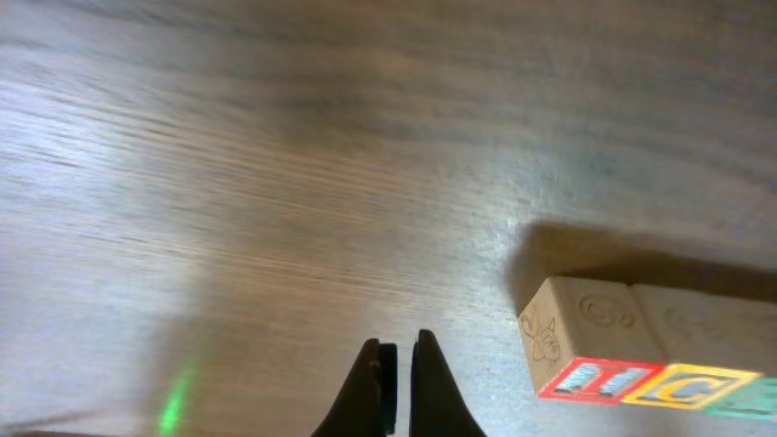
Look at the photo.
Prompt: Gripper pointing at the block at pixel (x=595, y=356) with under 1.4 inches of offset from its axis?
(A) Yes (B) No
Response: (B) No

